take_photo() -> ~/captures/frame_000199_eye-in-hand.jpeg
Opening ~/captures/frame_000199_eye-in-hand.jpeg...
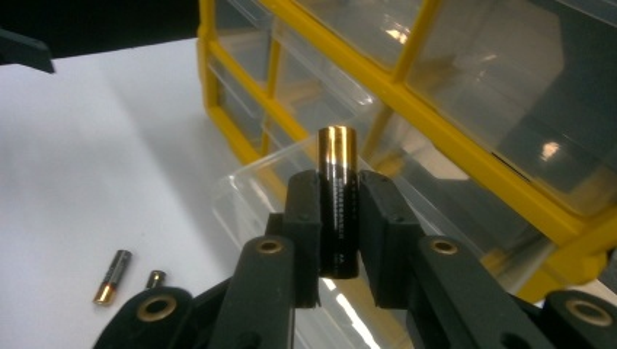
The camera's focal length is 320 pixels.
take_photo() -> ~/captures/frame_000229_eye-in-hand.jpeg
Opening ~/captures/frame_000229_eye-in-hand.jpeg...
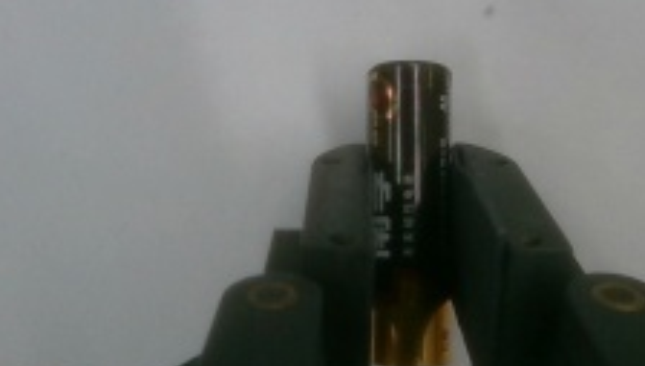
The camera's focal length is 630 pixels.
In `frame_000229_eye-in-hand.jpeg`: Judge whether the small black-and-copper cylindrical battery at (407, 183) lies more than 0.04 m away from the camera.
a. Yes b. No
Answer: a.
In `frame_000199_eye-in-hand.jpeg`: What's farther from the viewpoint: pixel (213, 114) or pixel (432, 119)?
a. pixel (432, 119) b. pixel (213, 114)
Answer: b.
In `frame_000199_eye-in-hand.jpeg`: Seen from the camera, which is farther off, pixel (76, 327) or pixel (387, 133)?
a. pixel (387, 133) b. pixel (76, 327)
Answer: b.
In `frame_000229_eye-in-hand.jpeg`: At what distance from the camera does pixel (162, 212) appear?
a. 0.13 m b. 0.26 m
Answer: a.
